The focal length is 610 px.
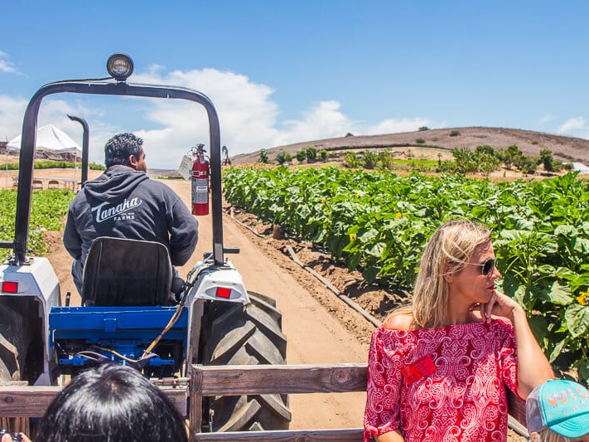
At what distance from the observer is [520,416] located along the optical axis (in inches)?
97.8

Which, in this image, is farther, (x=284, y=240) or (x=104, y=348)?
(x=284, y=240)

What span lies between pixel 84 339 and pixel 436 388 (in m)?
2.20

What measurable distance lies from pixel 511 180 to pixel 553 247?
38119 millimetres

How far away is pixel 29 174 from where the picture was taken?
3515 millimetres

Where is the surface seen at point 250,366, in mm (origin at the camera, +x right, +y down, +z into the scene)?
(-197, 651, 2736)

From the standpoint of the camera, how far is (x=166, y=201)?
3707 millimetres

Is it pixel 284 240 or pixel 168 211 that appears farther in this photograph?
pixel 284 240

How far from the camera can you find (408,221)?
8.55 m

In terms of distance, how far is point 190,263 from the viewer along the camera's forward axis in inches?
451

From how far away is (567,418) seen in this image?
5.99ft

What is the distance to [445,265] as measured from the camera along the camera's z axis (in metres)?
2.67

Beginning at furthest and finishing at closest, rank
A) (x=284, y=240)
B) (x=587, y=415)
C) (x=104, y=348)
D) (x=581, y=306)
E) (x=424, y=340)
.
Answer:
(x=284, y=240), (x=581, y=306), (x=104, y=348), (x=424, y=340), (x=587, y=415)

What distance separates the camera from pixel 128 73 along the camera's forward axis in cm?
348

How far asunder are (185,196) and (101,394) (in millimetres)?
28301

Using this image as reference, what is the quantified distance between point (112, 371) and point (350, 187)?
1355 centimetres

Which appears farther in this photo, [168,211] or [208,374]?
[168,211]

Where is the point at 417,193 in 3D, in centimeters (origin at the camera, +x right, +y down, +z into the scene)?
(244, -54, 1214)

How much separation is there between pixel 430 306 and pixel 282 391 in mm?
768

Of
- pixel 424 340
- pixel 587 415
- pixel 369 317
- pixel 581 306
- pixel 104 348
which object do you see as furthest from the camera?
pixel 369 317

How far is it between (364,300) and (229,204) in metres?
17.4

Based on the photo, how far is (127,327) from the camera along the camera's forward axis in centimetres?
346

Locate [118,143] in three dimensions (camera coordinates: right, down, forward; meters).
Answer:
(-1.12, -0.49, 3.87)
